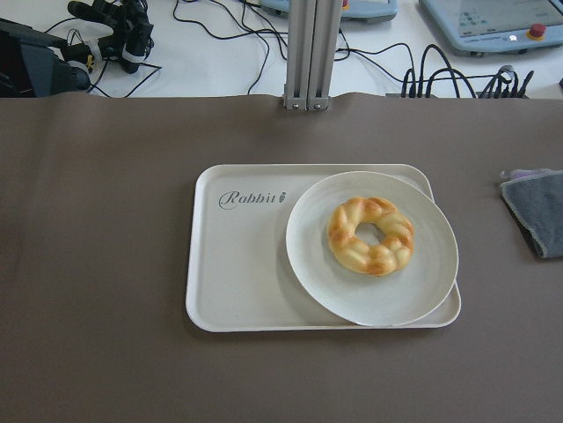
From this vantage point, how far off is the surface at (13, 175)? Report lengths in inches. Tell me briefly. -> I'd estimate 21.3 inches.
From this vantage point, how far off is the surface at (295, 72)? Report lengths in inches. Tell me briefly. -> I'd estimate 22.1 inches.
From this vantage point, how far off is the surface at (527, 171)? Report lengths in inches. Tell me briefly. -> I'd estimate 22.0 inches.
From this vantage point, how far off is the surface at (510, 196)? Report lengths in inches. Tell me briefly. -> I'd estimate 21.3 inches.
